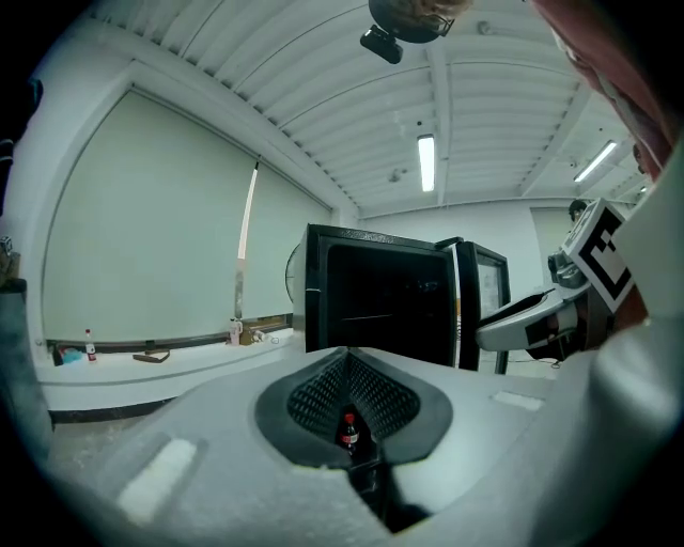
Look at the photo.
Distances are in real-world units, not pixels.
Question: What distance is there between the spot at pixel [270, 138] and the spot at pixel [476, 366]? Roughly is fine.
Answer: 2.5 m

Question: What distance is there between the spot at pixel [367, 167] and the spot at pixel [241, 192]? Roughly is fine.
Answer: 1.9 m

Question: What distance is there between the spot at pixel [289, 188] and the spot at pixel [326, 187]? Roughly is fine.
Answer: 0.7 m

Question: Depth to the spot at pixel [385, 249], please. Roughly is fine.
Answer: 0.3 m

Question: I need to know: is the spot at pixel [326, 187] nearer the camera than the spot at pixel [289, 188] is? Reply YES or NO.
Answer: NO

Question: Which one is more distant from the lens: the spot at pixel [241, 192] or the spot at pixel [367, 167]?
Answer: the spot at pixel [367, 167]

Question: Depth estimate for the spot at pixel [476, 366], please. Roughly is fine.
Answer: 0.3 m

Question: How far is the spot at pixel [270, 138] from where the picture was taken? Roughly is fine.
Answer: 1.5 m

